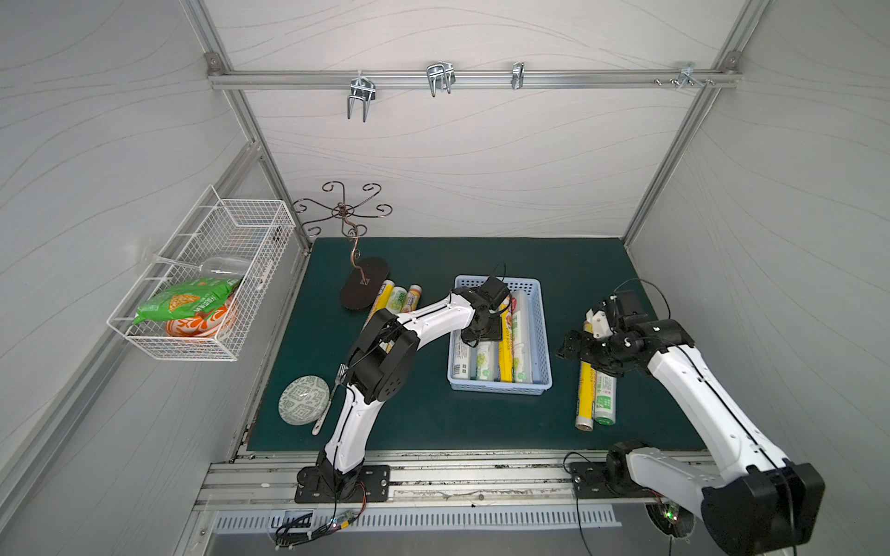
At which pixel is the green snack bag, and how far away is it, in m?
(198, 296), 0.555 m
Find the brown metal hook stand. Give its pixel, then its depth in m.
(359, 291), 1.076 m
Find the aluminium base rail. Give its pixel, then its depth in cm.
(412, 485), 75.7 cm
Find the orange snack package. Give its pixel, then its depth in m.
(200, 324), 0.633 m
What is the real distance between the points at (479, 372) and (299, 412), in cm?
45.8
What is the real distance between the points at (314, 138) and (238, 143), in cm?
19.1
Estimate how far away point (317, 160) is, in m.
1.009
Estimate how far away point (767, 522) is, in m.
0.386
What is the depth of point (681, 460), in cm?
58.4
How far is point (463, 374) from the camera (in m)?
0.868
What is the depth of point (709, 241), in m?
0.878
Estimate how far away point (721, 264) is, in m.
0.842
